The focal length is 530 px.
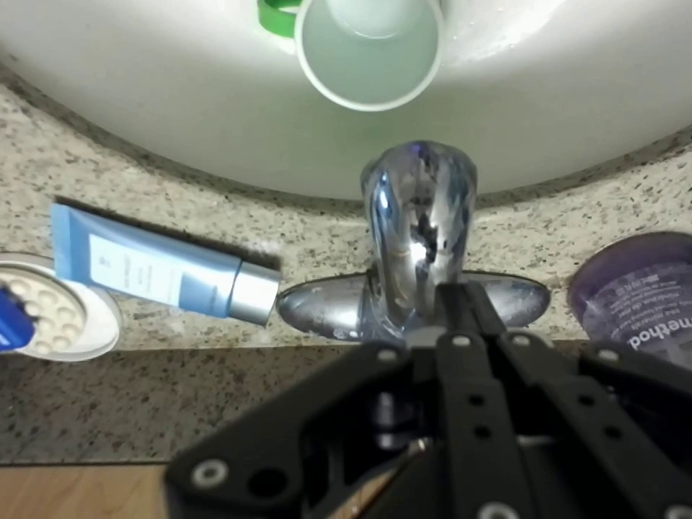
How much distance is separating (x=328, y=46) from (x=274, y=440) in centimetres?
24.0

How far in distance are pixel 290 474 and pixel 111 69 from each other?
0.862 ft

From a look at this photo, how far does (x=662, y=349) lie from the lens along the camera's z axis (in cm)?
24.5

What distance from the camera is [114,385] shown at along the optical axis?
13.31 inches

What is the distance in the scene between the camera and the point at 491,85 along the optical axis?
1.104 ft

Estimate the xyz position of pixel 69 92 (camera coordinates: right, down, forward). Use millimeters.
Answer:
(-134, -81, 261)

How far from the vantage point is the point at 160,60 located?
0.985 feet

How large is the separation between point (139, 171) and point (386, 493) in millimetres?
220

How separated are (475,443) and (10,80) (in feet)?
0.830

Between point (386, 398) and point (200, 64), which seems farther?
point (200, 64)

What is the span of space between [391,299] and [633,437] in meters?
0.130

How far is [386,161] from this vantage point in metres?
0.189

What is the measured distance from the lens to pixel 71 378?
34.5cm

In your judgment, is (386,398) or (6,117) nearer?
(386,398)

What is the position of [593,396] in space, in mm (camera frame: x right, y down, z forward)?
(46, 26, 97)

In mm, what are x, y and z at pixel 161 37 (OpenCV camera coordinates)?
(-105, -127, 305)

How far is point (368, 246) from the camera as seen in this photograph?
0.287 m

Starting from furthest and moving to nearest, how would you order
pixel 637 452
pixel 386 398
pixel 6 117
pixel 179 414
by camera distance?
pixel 179 414 → pixel 6 117 → pixel 386 398 → pixel 637 452

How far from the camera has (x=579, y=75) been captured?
12.34 inches

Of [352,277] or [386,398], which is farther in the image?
[352,277]

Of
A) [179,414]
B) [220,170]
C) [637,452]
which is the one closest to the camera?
[637,452]

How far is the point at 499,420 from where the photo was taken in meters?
0.091
